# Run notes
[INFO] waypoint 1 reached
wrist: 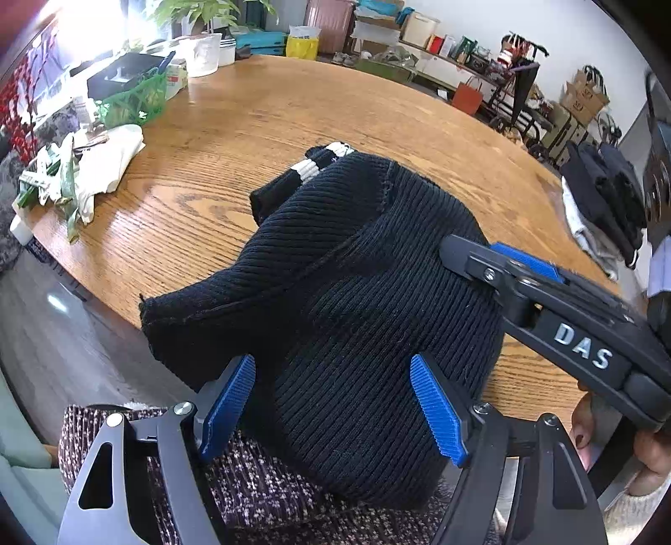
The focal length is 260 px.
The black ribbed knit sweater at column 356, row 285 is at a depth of 119 millimeters.
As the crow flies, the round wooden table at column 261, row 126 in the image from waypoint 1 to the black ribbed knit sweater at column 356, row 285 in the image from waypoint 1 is 266 millimeters.
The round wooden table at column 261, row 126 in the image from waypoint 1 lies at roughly 266 millimeters from the camera.
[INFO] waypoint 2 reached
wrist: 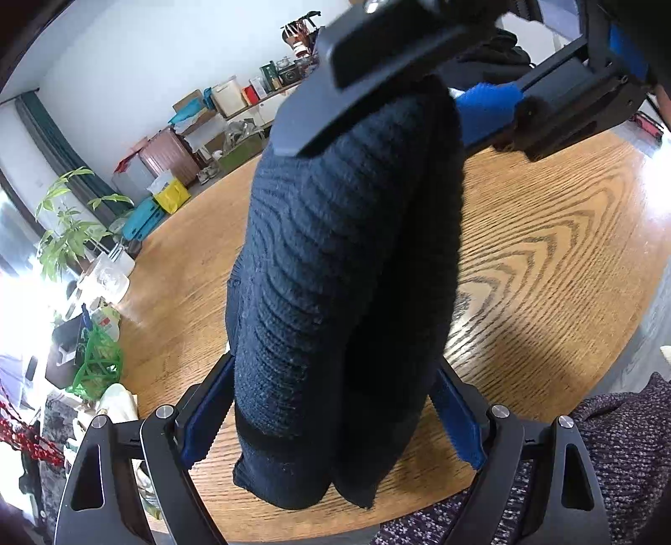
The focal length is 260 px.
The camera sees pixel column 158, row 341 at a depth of 297 millimeters.
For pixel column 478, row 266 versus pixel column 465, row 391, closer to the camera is pixel column 465, row 391.
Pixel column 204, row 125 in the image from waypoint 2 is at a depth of 1551 millimeters.
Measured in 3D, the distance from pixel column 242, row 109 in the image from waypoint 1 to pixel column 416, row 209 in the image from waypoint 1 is 309 millimeters.
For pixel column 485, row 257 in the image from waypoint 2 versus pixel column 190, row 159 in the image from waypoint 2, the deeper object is pixel column 190, row 159 in the image from waypoint 2.
